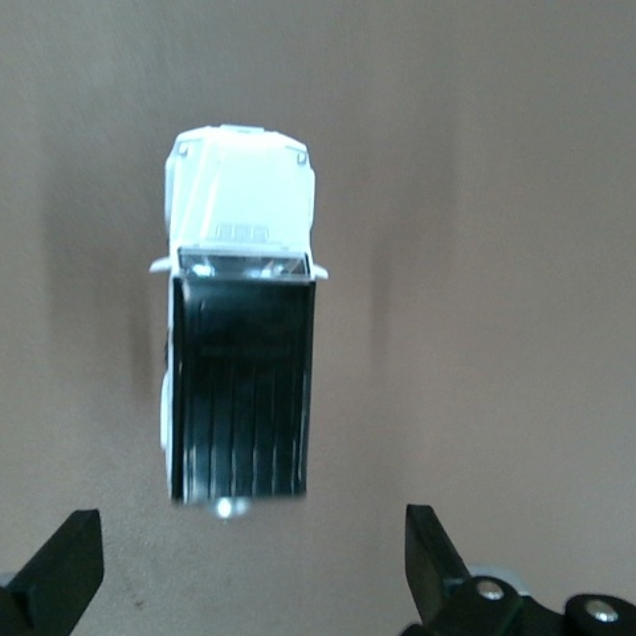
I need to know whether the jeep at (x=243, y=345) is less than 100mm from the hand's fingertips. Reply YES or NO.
YES
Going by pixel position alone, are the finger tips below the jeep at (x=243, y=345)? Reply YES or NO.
YES
